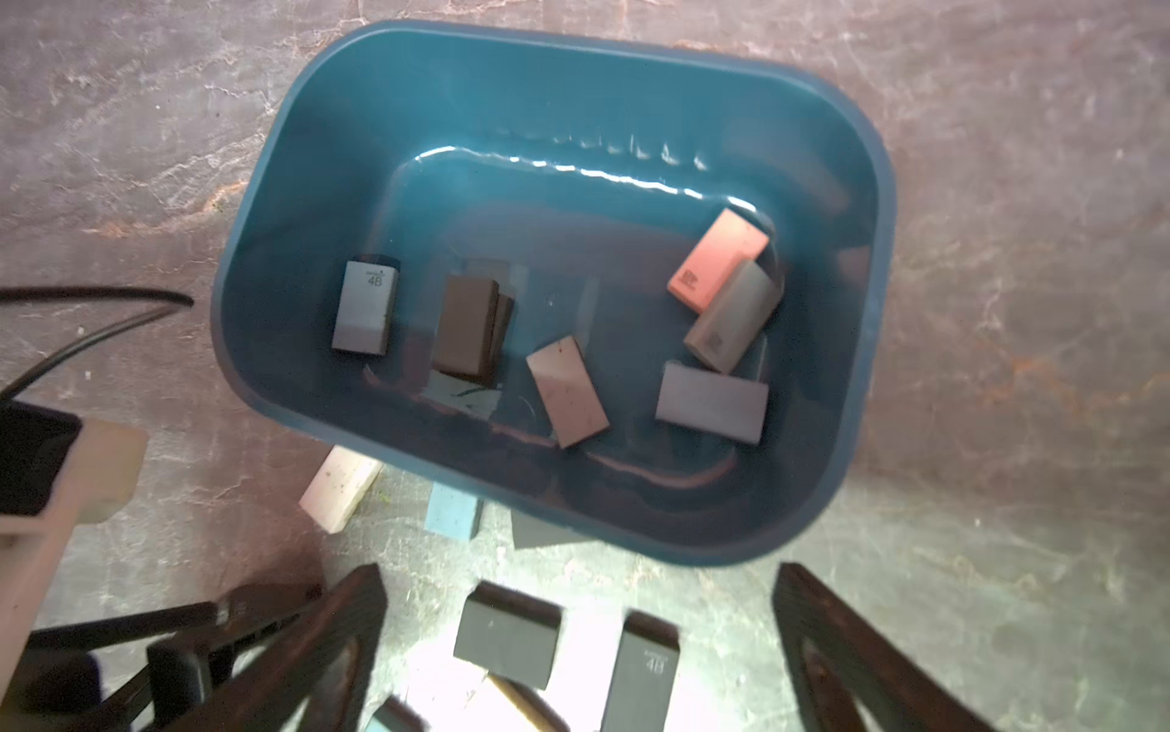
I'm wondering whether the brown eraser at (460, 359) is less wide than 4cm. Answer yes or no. yes
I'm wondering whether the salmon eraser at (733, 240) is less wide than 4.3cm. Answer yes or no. yes
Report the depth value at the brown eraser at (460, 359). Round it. The camera is 19cm from the brown eraser at (460, 359).
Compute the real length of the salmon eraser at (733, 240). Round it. Roughly 5cm.
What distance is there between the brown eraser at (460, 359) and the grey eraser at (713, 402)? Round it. Around 12cm.
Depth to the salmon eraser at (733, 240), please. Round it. Roughly 19cm.
